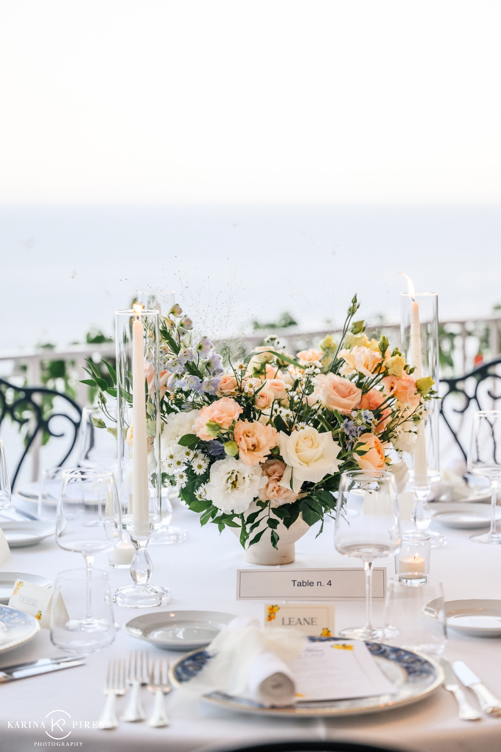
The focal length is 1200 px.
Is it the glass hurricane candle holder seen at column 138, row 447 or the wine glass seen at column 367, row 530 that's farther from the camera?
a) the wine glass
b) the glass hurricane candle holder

b

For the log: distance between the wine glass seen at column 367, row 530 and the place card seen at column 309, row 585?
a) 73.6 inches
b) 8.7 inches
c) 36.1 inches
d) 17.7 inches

b

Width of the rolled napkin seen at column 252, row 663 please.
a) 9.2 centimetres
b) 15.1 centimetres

a

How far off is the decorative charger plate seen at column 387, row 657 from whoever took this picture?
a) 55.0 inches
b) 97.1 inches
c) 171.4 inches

a

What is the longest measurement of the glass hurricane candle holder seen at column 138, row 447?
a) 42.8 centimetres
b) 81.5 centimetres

a

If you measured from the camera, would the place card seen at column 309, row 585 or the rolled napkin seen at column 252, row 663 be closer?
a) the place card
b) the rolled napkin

b

